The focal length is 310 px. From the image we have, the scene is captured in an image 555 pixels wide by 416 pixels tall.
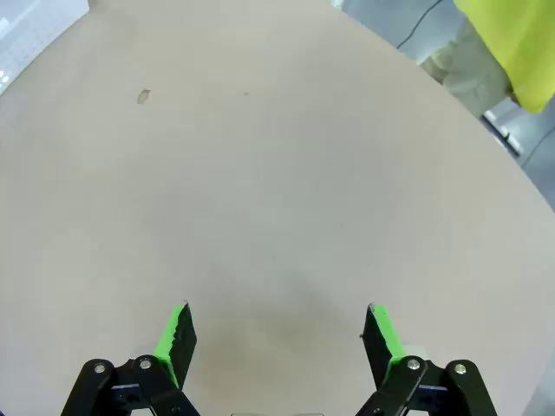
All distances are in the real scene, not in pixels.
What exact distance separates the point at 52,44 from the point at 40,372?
347 millimetres

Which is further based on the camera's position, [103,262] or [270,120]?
[270,120]

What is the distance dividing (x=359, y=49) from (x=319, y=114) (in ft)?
0.346

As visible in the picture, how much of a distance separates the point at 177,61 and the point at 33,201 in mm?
192

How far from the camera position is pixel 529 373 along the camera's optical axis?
276 mm

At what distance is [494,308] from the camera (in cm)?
27.9

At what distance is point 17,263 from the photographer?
216mm

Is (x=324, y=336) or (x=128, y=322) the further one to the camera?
(x=324, y=336)

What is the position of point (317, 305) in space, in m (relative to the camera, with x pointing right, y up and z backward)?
(0.033, -0.071, -0.252)

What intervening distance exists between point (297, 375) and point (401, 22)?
1.891 metres

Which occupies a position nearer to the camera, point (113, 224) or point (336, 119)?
point (113, 224)

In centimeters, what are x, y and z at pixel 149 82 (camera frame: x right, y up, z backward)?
(-12.2, 12.9, -26.3)

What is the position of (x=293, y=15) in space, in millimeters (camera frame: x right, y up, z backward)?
(17, 228, -302)

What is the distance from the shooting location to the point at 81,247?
0.754 feet

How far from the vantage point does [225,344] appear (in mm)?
236

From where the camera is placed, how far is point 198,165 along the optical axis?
0.257 m

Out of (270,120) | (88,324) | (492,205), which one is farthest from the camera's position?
(492,205)

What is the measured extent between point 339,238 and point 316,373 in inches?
4.59

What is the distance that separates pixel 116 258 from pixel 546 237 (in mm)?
498

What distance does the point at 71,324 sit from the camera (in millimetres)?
217

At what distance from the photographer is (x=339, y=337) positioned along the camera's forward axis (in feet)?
0.820

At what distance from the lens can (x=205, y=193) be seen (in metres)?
0.254

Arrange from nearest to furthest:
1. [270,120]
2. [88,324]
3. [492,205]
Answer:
[88,324] < [270,120] < [492,205]
